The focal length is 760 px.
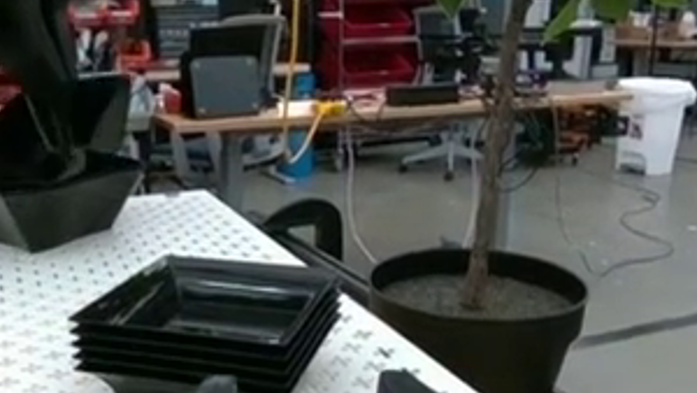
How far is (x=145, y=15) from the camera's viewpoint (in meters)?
2.276

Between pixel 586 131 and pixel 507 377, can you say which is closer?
pixel 507 377

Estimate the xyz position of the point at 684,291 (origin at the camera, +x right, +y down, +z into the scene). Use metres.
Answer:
(1.207, 0.361, 2.954)

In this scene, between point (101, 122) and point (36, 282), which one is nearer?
point (36, 282)

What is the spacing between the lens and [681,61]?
20.055 ft

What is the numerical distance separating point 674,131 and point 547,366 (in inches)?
178.42

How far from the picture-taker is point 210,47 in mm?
2315

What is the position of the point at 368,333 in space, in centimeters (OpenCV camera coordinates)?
(0.6, 4.8, 26.3)

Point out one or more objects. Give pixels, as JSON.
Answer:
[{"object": "square dish", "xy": [205, 329]}]

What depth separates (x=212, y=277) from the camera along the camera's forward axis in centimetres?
24.5

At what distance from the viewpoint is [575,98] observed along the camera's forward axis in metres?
2.933

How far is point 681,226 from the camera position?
12.331ft

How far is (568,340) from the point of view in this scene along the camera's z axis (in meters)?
0.416

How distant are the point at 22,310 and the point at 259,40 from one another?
2248 mm

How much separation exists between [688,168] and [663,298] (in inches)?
91.23

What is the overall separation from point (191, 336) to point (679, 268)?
3.314m

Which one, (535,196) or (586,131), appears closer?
(535,196)

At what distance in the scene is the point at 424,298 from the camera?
1.455ft
